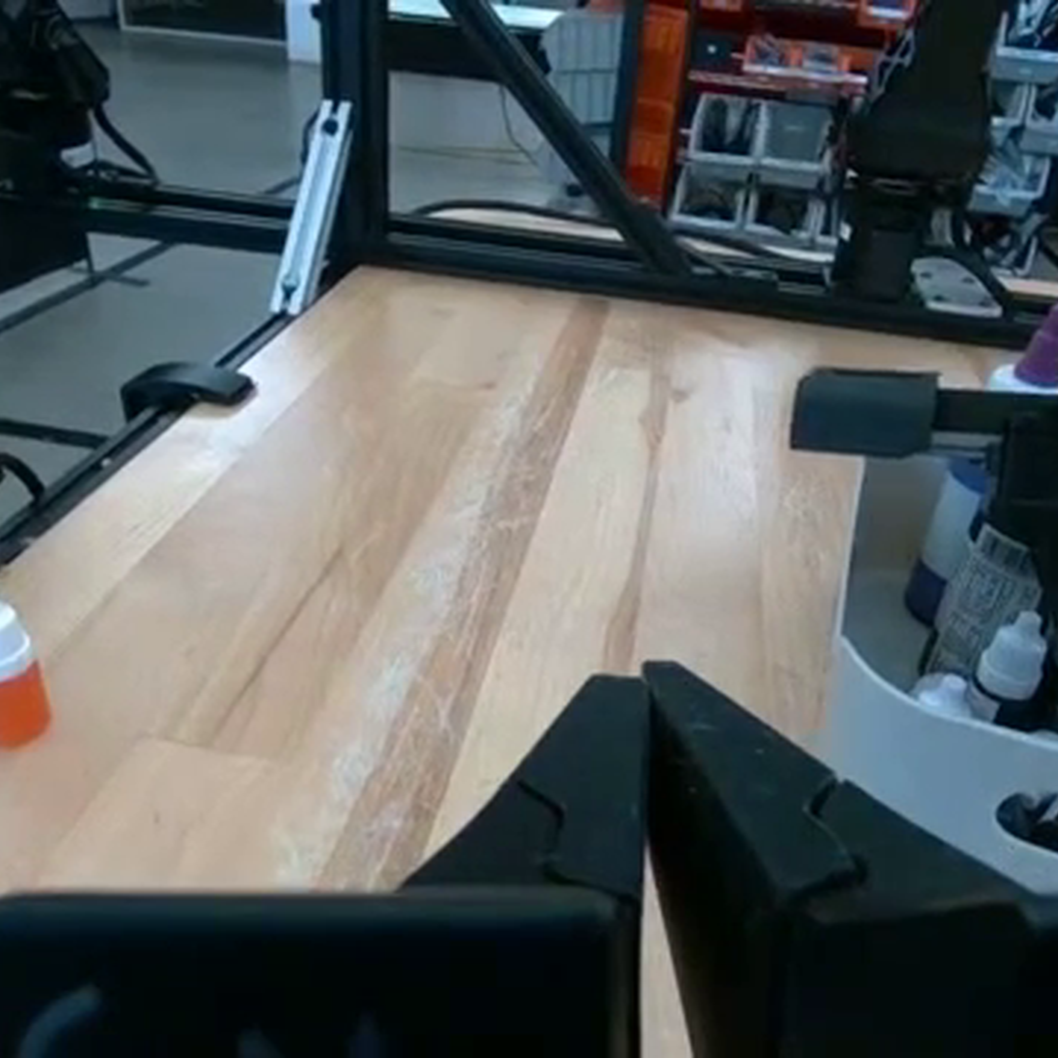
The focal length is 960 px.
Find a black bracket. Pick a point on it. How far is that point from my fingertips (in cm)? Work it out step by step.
Where the fingertips would meet: at (641, 696), depth ≈ 10.9 cm
Black bracket: at (168, 386), depth ≈ 47.5 cm
Forward = object depth − fingertip depth = 47.5 − 10.9 = 36.6 cm
Right of the fingertips ≈ -20.0 cm
Down from the fingertips ≈ -9.2 cm
Straight-line distance = √(forward² + right² + down²) = √(36.6² + (-20.0)² + (-9.2)²) = 42.7 cm
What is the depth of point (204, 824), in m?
0.260
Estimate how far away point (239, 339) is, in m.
0.554
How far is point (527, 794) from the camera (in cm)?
7.3
